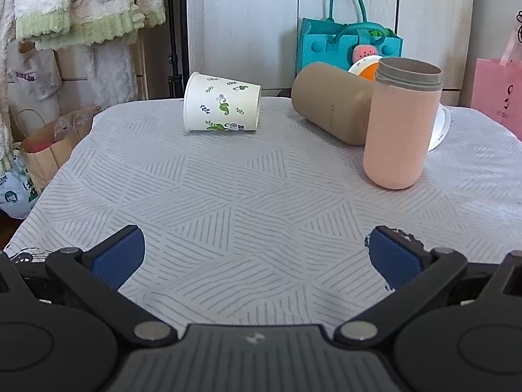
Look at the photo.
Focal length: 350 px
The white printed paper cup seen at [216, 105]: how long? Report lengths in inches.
3.2 inches
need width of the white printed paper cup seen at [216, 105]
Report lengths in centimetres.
5.8 centimetres
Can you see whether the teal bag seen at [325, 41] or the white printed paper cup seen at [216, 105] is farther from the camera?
The teal bag
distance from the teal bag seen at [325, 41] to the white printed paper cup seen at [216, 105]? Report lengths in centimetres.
59.9 centimetres
